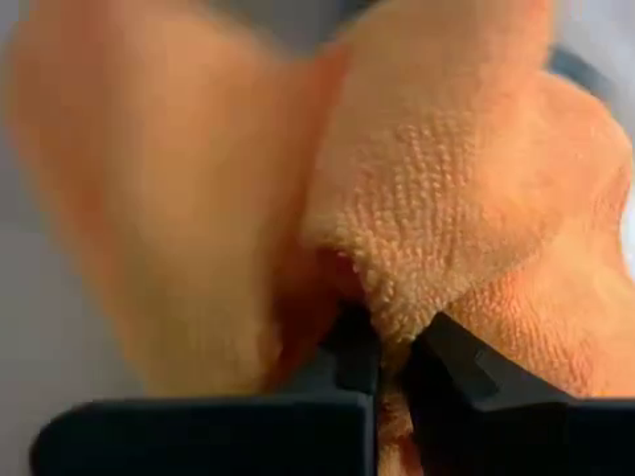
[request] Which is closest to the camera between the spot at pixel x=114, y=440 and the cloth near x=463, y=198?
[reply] spot at pixel x=114, y=440
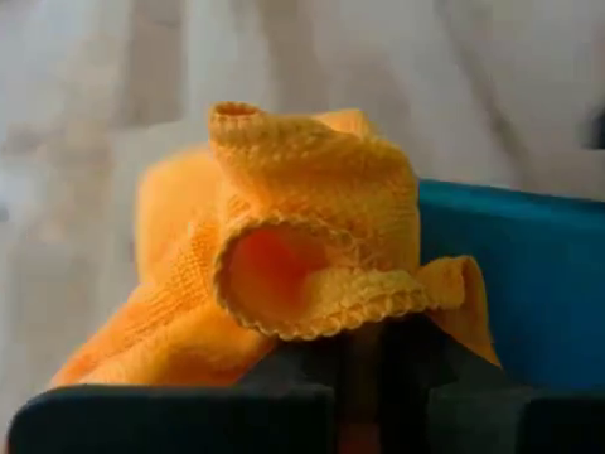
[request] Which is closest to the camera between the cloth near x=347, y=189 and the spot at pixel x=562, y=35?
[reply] cloth near x=347, y=189
